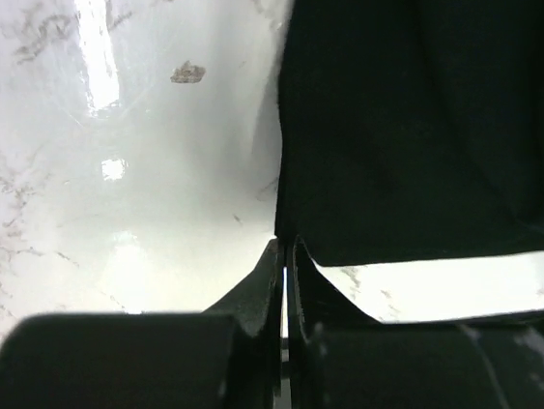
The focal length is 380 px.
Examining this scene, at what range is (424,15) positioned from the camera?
0.128m

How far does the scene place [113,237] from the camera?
15.6cm

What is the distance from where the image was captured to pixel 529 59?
0.144m

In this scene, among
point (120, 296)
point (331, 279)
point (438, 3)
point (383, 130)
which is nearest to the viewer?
point (438, 3)

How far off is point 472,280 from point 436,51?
14.2 centimetres

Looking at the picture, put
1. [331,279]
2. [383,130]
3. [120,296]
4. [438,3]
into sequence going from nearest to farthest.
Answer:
1. [438,3]
2. [383,130]
3. [120,296]
4. [331,279]

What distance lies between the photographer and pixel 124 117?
0.132 m

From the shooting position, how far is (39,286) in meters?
0.161

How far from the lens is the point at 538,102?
0.497 ft

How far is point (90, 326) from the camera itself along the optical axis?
34 millimetres

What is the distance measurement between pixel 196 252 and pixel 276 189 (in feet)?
0.150

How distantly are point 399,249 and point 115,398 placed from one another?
174 mm

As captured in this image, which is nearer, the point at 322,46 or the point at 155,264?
the point at 322,46

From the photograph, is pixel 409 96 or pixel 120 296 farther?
pixel 120 296

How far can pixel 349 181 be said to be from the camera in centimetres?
16.0

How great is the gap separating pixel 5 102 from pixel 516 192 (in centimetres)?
20.7

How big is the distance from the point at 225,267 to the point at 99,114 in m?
0.083

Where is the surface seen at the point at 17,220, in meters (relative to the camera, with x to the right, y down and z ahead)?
(-0.095, 0.006, 0.144)

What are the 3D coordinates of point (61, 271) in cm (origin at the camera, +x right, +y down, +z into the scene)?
(-8.7, 2.8, 15.9)

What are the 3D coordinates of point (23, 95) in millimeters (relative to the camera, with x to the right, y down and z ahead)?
(-79, -35, 122)

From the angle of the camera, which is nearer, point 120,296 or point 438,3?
point 438,3

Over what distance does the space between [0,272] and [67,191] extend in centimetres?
4.7

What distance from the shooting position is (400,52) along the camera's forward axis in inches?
5.33
